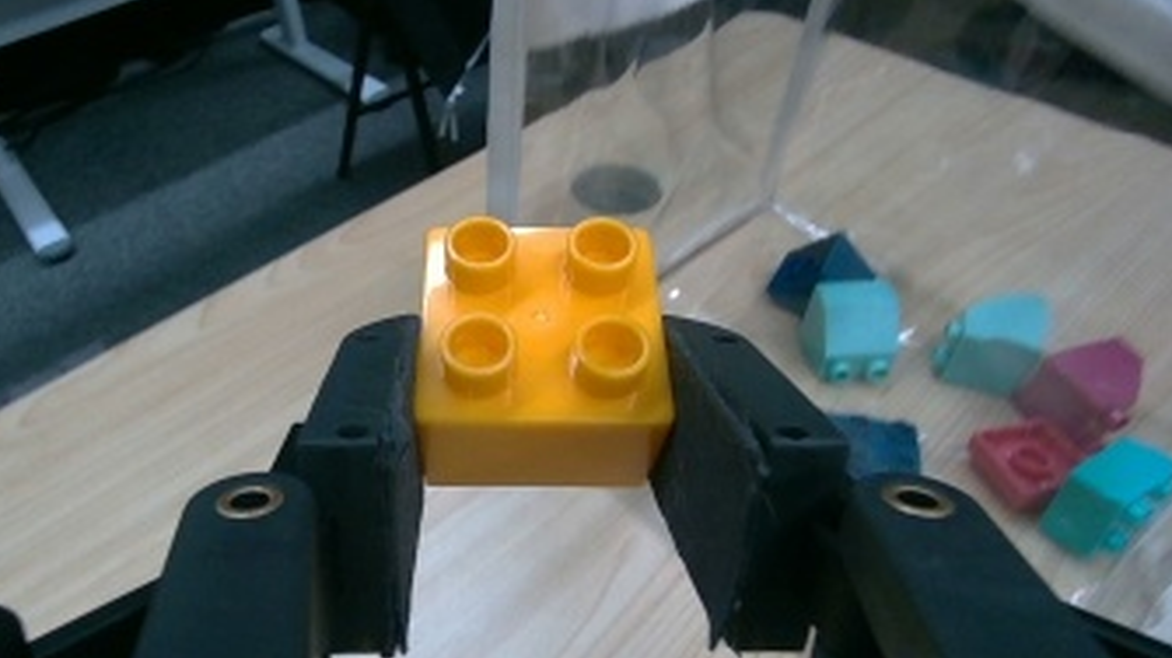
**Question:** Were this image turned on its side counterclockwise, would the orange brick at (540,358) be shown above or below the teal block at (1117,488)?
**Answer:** Below.

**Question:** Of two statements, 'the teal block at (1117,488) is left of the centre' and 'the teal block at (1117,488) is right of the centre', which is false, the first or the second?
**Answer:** The first.

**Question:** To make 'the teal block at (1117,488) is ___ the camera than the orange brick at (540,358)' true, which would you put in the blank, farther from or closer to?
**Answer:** Farther from.

